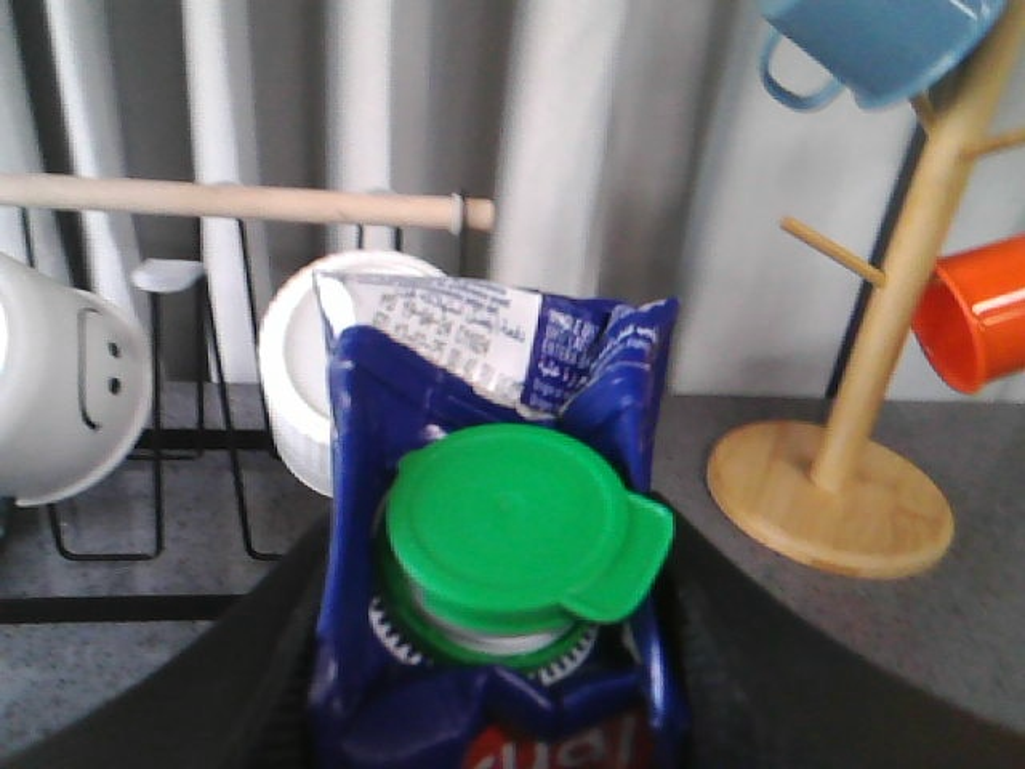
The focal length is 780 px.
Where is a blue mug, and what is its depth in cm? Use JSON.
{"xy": [884, 48], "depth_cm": 32.0}
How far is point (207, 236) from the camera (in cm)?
45.4
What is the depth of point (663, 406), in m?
0.53
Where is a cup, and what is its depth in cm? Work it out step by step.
Pixel: (969, 316)
Endpoints: (968, 252), (968, 391)
Span in the image = 391 - 252 = 139 px
Physical span: about 6.8 cm
Distance = focal length * physical span / span in the image = 780 * 6.8 / 139 = 38.2 cm
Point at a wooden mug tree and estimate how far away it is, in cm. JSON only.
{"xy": [824, 495], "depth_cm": 43.2}
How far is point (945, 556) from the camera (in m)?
0.41
